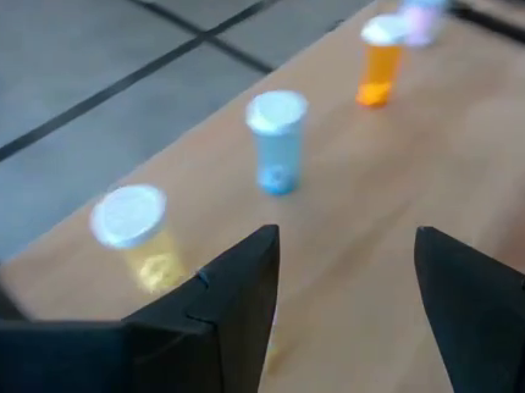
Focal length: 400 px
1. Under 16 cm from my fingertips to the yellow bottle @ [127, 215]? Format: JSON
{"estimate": true}
